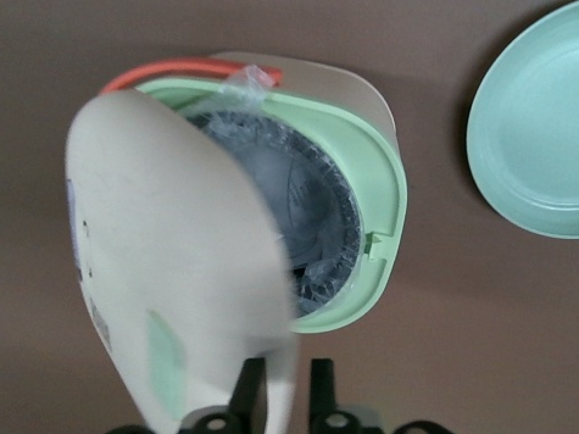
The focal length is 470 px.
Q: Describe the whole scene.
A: A container with a pale green rim and a dark, plastic-lined inside sits on a brownish surface, with its whitish lid partly open. An orange-red handle is at the back, and part of a mint-coloured round dish shows on the right. Black gripper fingers reach in from the bottom.
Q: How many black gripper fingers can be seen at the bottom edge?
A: There are two black gripper fingers.
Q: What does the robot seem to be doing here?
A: Opening or closing a lid
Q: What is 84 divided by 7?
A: 12
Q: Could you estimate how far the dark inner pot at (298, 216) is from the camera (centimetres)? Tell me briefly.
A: The camera is separated from the dark inner pot at (298, 216) by 26.5 cm.
